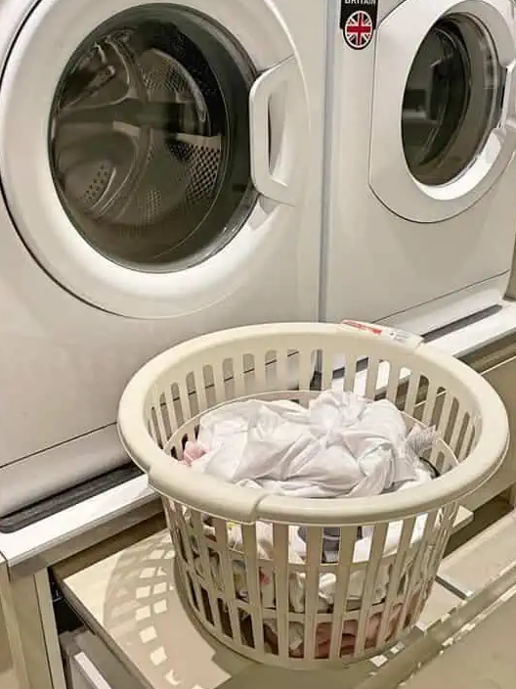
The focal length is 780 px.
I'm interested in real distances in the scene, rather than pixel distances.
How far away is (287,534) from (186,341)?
1.37 ft

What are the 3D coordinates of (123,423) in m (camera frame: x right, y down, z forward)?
(-0.15, 0.09, 0.89)

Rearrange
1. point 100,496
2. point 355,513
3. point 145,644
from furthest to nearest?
1. point 100,496
2. point 145,644
3. point 355,513

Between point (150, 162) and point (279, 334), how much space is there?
1.01ft

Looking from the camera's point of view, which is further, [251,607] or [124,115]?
[124,115]

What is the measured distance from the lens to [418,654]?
0.87 meters

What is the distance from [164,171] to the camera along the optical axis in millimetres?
1122

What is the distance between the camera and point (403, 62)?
47.9 inches

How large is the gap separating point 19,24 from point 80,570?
2.21 feet

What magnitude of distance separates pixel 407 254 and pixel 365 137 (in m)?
0.26

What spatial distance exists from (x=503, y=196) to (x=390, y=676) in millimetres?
1015

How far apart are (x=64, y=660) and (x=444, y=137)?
1111 mm

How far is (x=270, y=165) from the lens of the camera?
114cm

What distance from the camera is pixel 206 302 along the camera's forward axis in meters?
1.10

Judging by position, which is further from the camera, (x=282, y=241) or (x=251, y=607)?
(x=282, y=241)

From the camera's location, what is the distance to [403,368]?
1239 millimetres

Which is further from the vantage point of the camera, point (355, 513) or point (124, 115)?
point (124, 115)

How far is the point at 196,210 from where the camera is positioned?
116 cm

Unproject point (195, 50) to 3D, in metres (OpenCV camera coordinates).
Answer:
(-0.09, -0.40, 1.07)

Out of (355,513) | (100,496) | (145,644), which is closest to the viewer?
(355,513)

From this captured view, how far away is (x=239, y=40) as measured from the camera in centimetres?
104

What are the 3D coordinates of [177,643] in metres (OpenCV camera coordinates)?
(-0.09, 0.35, 0.91)

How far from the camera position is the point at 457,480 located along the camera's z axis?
781 millimetres
